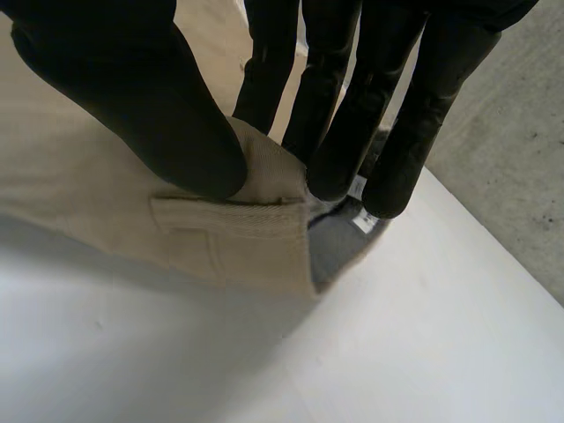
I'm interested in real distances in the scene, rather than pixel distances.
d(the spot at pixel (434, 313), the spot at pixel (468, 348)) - 3.7 cm.
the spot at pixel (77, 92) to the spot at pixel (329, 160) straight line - 8.0 cm.
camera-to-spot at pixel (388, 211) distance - 11.7 cm.
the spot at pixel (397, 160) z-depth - 11.4 cm.
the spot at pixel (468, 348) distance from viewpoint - 28.5 cm.
